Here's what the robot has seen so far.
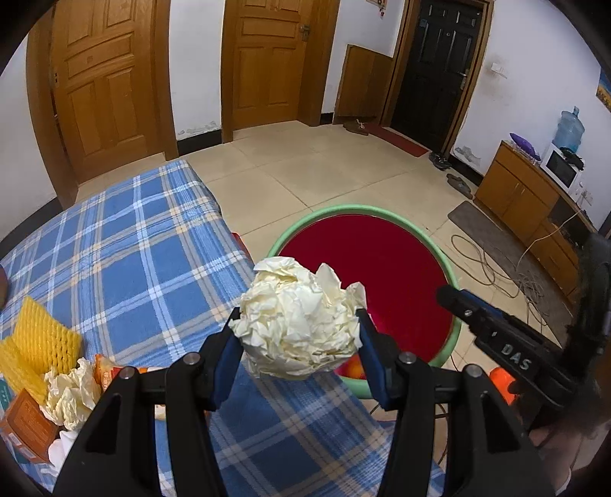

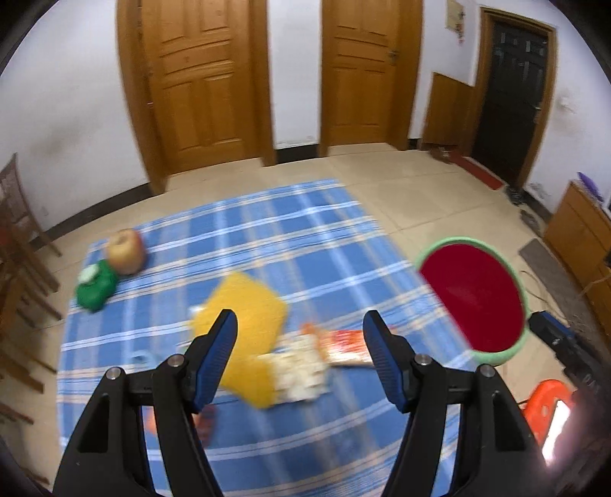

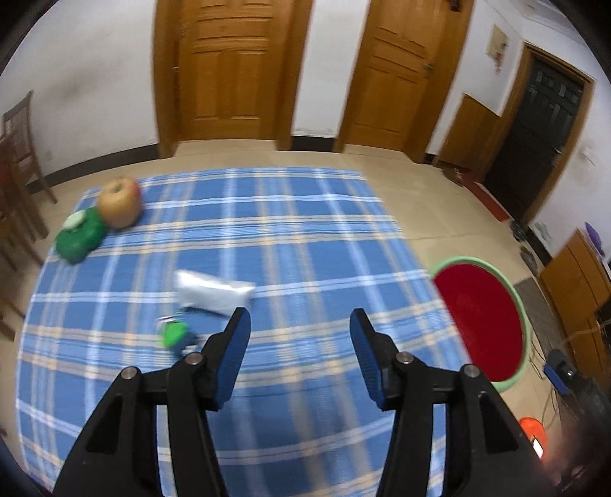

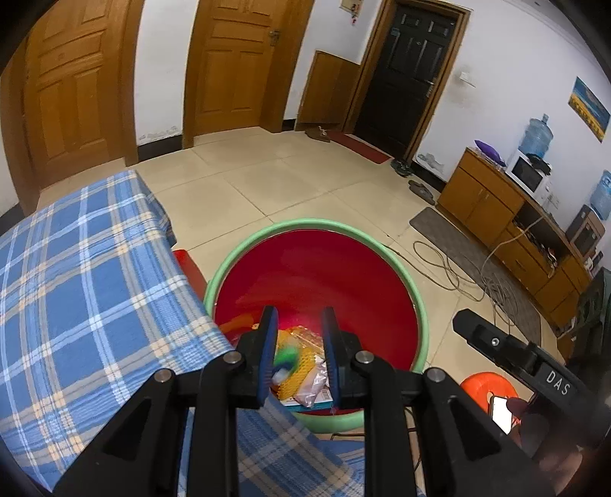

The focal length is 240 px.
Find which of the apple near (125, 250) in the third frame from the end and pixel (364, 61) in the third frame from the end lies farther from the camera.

Pixel (364, 61) in the third frame from the end

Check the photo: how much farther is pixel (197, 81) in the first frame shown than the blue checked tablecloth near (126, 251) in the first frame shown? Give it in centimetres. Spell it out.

Ninety-one centimetres

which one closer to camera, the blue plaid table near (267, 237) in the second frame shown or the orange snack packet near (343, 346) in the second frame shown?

The orange snack packet

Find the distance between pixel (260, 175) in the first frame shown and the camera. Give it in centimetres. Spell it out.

One hundred thirty-three centimetres

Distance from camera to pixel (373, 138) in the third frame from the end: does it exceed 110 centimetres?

Yes

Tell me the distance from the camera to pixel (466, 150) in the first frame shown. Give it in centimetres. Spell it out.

One hundred seventy-three centimetres

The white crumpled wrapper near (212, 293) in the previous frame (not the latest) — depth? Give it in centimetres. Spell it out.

Nineteen centimetres

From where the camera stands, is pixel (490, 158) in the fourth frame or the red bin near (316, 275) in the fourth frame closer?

The red bin near (316, 275) in the fourth frame

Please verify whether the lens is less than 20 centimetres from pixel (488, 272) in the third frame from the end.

No

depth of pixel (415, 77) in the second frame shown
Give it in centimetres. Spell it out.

One hundred forty-six centimetres

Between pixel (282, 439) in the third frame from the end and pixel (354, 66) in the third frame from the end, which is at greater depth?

Pixel (354, 66) in the third frame from the end

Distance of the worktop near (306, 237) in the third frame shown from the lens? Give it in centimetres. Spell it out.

Twenty-nine centimetres

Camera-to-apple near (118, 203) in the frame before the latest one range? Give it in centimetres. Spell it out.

Twenty-two centimetres

